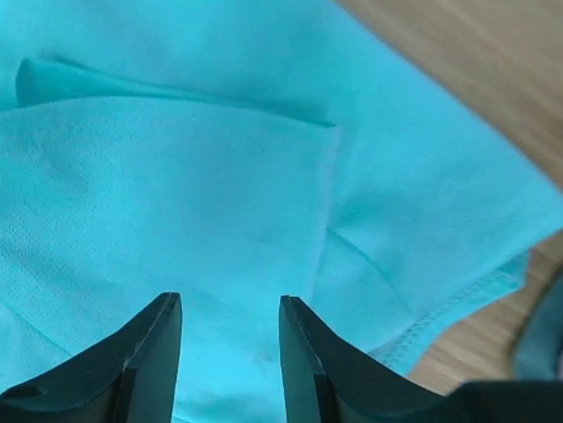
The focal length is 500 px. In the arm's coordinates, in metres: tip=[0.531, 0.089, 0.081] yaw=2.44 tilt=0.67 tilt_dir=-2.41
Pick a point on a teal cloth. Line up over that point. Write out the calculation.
Teal cloth: pixel (244, 152)
Where the gripper would land: (213, 258)
Offset right in the picture ≈ 0.011 m
Offset up in the picture ≈ 0.044 m
Picture right, in the arm's axes = (cos(yaw), sin(yaw)) = (cos(2.44), sin(2.44)) = (-0.764, 0.645)
Picture up, in the arm's axes = (-sin(yaw), cos(yaw)) = (-0.645, -0.764)
Move = offset right × picture right + offset up × picture up = 0.011 × (-0.764, 0.645) + 0.044 × (-0.645, -0.764) = (-0.037, -0.027) m
Goal = tip + move = (0.531, 0.089) + (-0.037, -0.027) = (0.494, 0.062) m
Length of the move = √((-0.037)² + (-0.027)²) = 0.046 m
Already lined up (within 0.02 m)? 0.046 ≥ 0.02, so no
